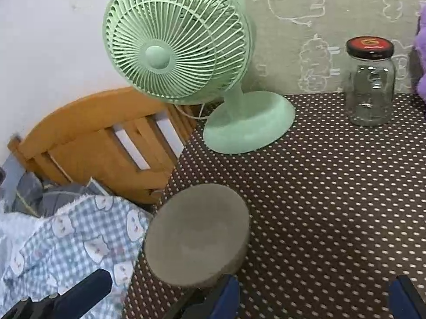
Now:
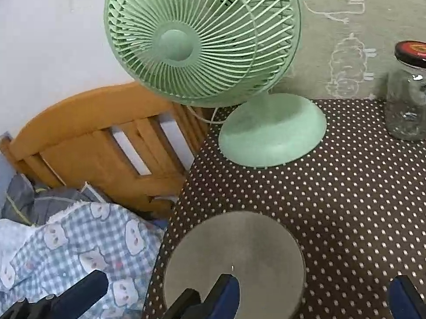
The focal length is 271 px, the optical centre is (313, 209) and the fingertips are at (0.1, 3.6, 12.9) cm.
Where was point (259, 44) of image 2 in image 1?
[218, 52]
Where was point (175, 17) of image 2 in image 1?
[155, 36]
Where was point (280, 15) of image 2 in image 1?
[233, 28]
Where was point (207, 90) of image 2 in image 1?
[183, 91]
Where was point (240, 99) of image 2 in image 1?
[213, 97]
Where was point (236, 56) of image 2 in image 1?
[202, 63]
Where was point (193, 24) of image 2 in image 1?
[167, 41]
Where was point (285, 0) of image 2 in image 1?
[235, 16]
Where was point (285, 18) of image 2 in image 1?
[237, 30]
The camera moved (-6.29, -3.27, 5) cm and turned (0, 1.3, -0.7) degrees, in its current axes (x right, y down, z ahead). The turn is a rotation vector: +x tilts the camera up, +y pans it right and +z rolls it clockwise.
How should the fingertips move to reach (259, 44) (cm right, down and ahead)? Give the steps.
Match in image 1: (218, 52)
Lens distortion: too large to triangulate
Depth ≈ 19.9 cm
Right of the camera ≈ -4.7 cm
Down from the camera ≈ -14.2 cm
Offset = (right, down, depth) - fingertips = (-4.7, -14.2, 19.9) - (0.1, 3.6, 12.9) = (-4.8, -17.8, 7.0) cm
Is that point where the fingertips would close? no
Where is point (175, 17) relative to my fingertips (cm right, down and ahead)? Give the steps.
Match in image 1: (155, 36)
Lens distortion: too large to triangulate
Depth ≈ 16.3 cm
Right of the camera ≈ -11.6 cm
Down from the camera ≈ -16.2 cm
Offset = (right, down, depth) - fingertips = (-11.6, -16.2, 16.3) - (0.1, 3.6, 12.9) = (-11.7, -19.8, 3.4) cm
Is that point where the fingertips would close? no
